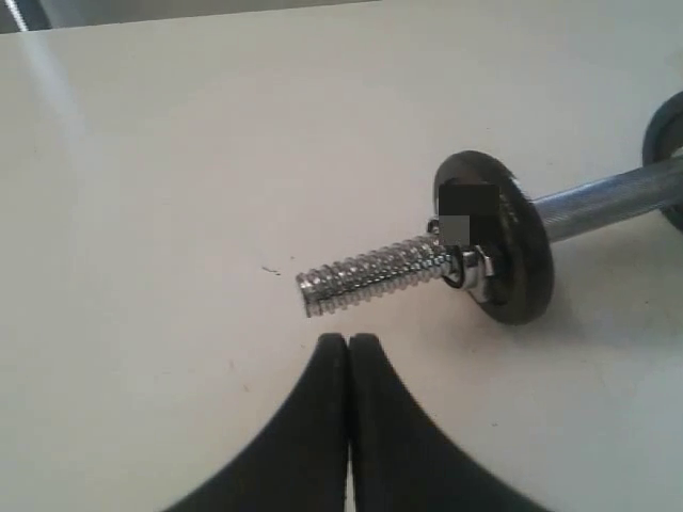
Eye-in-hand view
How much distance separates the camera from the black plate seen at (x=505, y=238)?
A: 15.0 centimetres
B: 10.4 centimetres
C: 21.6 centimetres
C: 21.6 centimetres

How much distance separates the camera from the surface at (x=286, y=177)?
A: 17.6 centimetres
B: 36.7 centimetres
B: 36.7 centimetres

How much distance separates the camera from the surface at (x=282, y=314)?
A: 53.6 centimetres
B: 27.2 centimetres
B: 27.2 centimetres

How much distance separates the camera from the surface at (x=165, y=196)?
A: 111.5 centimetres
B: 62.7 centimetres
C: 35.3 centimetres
C: 35.3 centimetres

